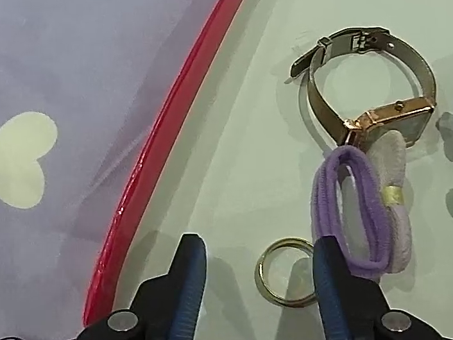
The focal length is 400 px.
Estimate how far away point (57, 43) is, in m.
0.158
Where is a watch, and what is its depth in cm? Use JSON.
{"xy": [406, 117], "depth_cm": 13.9}
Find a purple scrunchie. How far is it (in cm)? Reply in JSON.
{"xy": [324, 186], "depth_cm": 14.1}
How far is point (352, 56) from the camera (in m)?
0.177
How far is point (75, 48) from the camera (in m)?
0.159
